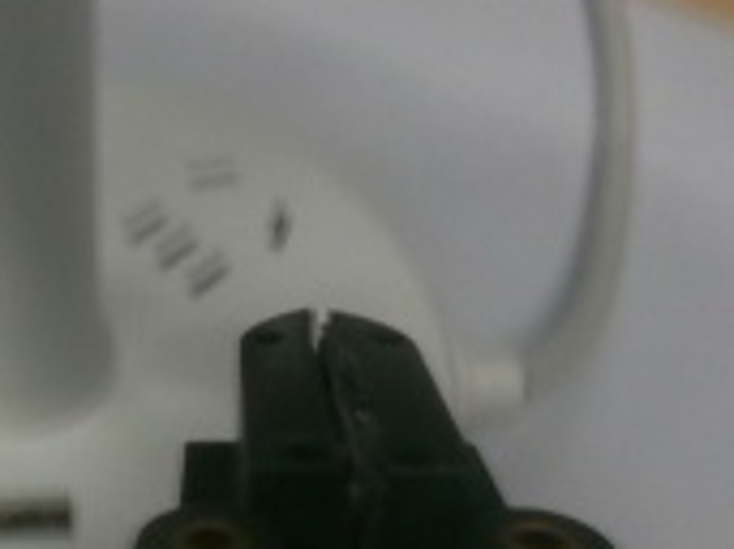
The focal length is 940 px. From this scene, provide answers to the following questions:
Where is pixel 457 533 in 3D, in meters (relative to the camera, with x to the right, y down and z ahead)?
(0.007, 0.021, 0.074)

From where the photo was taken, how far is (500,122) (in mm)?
214

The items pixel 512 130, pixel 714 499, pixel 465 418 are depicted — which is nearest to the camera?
pixel 465 418

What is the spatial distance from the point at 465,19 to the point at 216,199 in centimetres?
11.7

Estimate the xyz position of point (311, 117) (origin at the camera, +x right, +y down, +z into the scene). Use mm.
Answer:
(-13, -33, 202)

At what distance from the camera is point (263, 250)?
13.6 cm

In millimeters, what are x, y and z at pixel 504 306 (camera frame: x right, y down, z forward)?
(25, 6, 180)

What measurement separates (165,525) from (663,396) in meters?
0.122

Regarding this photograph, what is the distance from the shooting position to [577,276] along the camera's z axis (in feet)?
0.611

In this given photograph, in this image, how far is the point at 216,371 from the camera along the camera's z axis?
0.394 feet

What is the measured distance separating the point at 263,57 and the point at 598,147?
2.96 inches

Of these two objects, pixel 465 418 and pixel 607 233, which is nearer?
pixel 465 418

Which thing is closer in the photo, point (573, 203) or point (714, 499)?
point (714, 499)

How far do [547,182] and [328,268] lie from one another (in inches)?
3.21

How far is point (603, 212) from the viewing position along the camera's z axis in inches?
7.72

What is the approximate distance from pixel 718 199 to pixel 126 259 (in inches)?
5.31

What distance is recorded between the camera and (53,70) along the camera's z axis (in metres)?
0.078

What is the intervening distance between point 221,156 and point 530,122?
9.1 cm

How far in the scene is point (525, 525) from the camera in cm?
7.5

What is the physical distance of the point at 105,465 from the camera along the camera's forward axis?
10.9cm

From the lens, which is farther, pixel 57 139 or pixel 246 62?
pixel 246 62

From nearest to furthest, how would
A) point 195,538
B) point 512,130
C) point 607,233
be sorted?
1. point 195,538
2. point 607,233
3. point 512,130

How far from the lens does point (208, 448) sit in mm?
102
